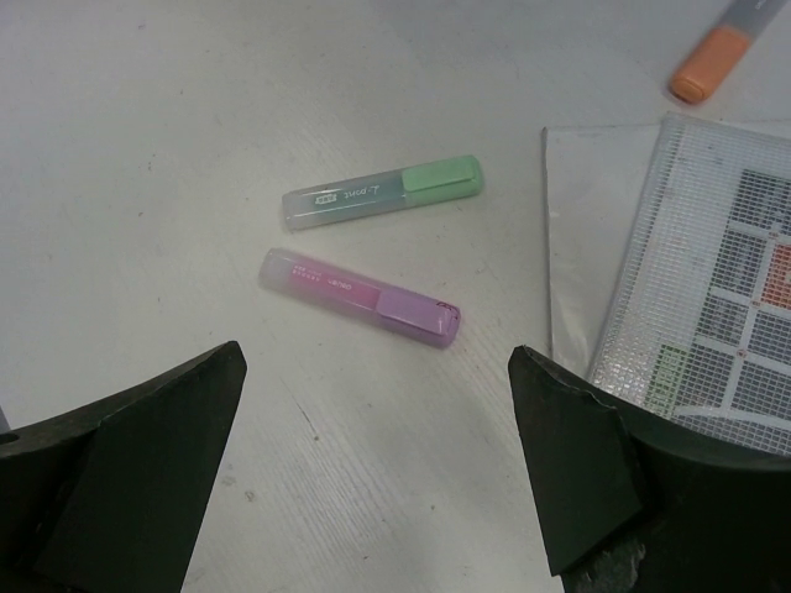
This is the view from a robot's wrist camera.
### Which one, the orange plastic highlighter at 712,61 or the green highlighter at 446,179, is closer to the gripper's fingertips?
green highlighter

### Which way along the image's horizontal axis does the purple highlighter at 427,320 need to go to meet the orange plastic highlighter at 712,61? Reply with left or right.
right

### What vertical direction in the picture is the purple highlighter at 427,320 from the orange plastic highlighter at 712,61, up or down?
down

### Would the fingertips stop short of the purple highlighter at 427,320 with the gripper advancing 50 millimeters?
Yes

